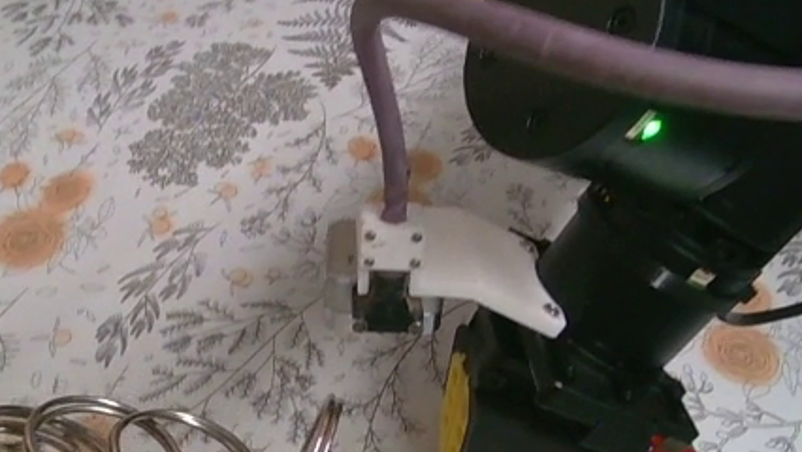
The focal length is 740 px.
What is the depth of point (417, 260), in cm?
22.9
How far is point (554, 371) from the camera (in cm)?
22.6
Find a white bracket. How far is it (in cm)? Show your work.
Pixel: (452, 253)
Edges: (356, 239), (540, 280)
Apparent size = sqrt((540 - 356)^2 + (280 - 239)^2) = 189 px
Physical size: about 6.3 cm
Distance from the camera = focal length * physical size / apparent size = 740 * 6.3 / 189 = 24.7 cm
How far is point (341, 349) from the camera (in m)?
0.384
